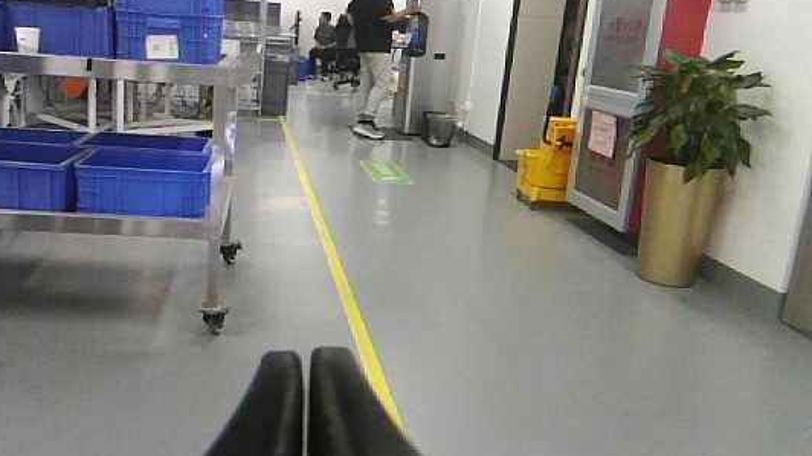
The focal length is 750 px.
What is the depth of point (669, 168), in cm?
321.8
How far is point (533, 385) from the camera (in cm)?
229.5
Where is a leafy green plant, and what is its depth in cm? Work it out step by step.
Location: (687, 119)
Edges: (697, 178), (703, 57)
Size in pixels = √((703 - 697)² + (178 - 57)²) = 121 px
True size ≈ 50.3 cm
Distance from the camera = focal length × true size / size in pixels = 750 × 50.3 / 121 = 311.8 cm
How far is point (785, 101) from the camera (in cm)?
298.1
